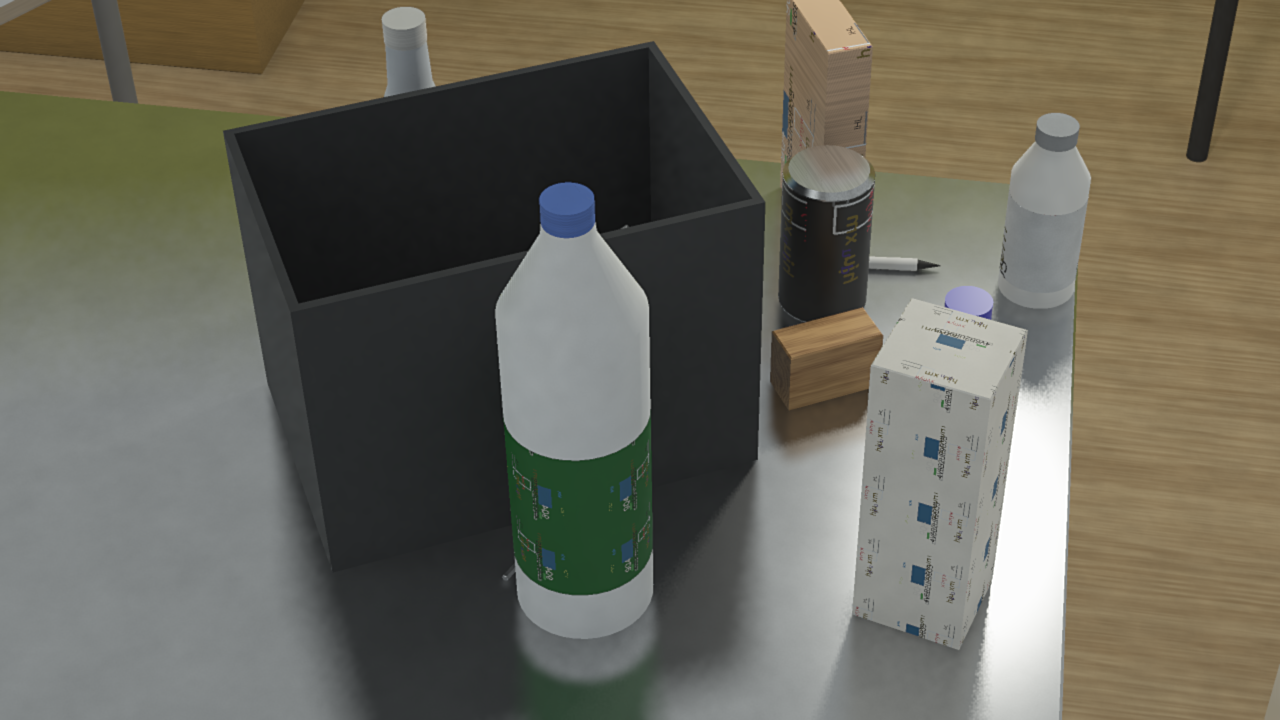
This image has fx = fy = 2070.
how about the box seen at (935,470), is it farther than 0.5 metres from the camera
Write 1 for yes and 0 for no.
1
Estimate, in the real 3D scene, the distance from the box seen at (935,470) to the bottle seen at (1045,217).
0.35 metres.
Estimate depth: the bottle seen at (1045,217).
1.49 metres.
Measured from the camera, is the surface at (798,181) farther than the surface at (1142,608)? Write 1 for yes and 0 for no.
0
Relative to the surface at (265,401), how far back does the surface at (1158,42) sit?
1.49 metres.
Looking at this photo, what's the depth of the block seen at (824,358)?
1.44 metres.
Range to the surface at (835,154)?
1.49 metres.
